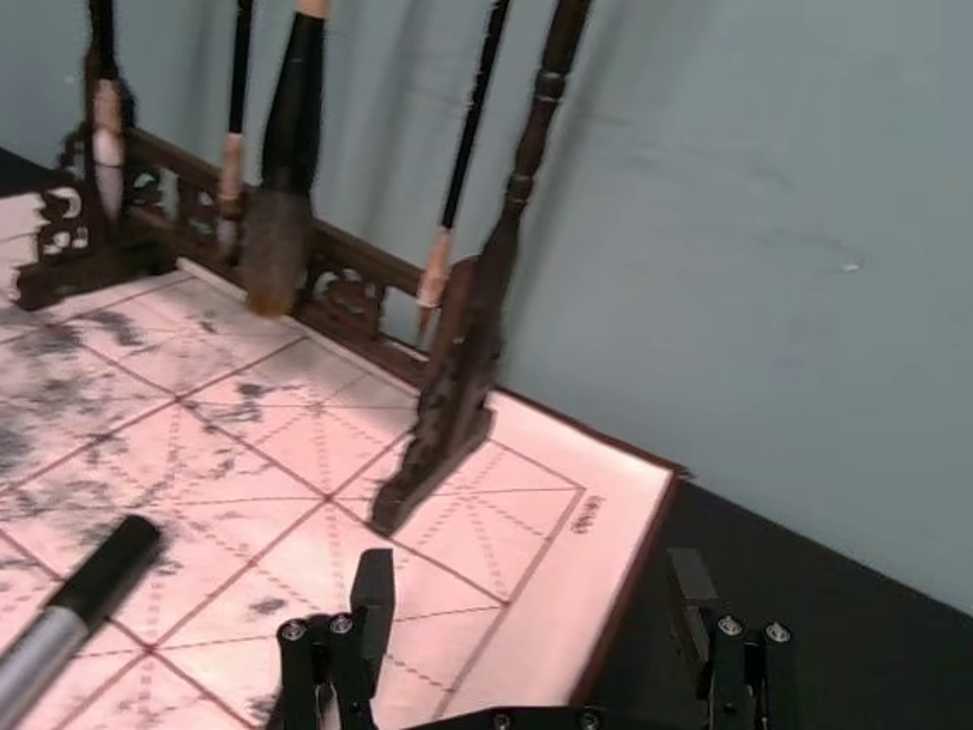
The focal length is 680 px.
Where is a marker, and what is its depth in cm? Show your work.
Position in the image: (50, 633)
Endpoints: (29, 622), (72, 659)
Size in pixels = sqrt((72 - 29)**2 + (659 - 622)**2) = 57 px
Actual size ~ 1.9 cm
Depth = focal length * actual size / size in pixels = 680 * 1.9 / 57 = 22.7 cm
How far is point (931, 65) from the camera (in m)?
0.31
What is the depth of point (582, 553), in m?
0.34
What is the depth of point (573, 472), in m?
0.39
